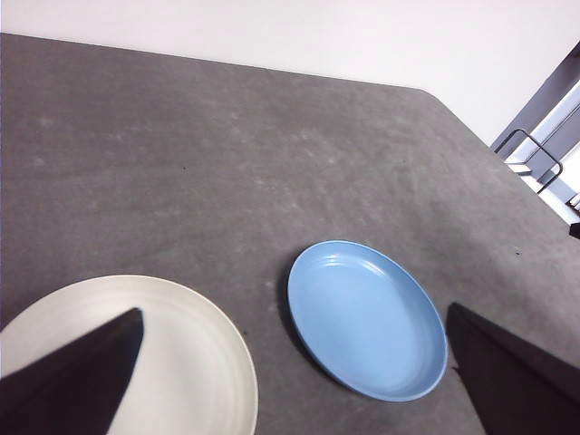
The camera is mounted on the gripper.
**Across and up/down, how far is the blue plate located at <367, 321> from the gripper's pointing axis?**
Right 8.0 cm, then down 20.6 cm

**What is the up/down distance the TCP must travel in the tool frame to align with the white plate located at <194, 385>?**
Down 18.7 cm

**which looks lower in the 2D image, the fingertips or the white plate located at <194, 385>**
The white plate located at <194, 385>

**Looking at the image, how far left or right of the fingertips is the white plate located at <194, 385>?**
Left 8.9 cm

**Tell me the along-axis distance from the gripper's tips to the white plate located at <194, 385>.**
17.6 cm

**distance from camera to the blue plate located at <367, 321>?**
47.2 cm

